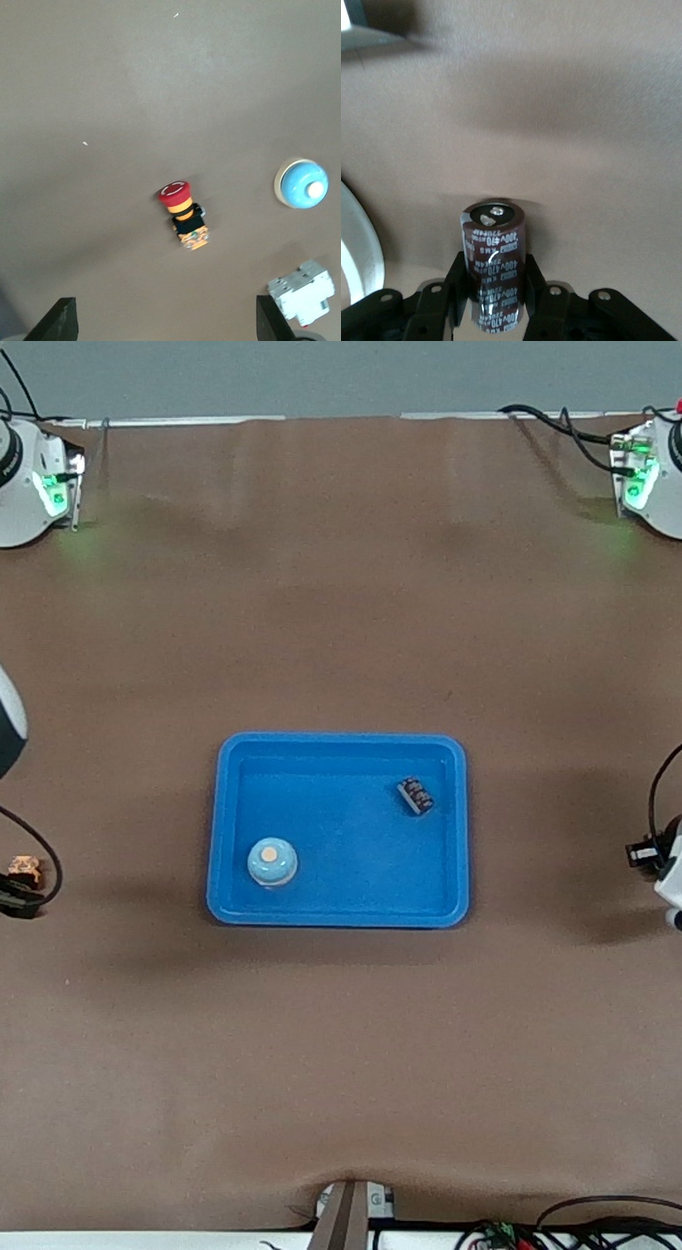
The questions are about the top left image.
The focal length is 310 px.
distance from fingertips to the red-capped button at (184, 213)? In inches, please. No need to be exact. Approximately 7 inches.
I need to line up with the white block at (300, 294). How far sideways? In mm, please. Right 167 millimetres.
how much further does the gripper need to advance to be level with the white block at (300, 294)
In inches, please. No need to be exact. Approximately 9 inches.
